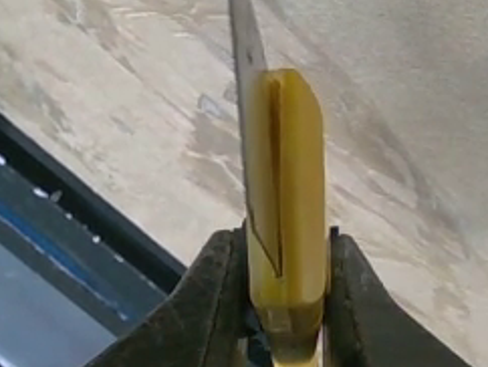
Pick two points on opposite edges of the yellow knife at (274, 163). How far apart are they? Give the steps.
Physical size ≈ 1.1 cm
Edge pixels: (245, 166), (324, 160)
Apparent size = sqrt((324 - 245)^2 + (166 - 160)^2) = 79 px
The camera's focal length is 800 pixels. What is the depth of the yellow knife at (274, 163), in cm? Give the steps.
Depth = focal length * physical size / apparent size = 800 * 1.1 / 79 = 11.1 cm
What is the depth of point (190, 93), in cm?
22.9
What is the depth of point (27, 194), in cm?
37.1
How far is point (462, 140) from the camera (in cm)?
17.9
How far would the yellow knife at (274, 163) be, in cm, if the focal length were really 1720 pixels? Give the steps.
Depth = focal length * physical size / apparent size = 1720 * 1.1 / 79 = 23.9 cm
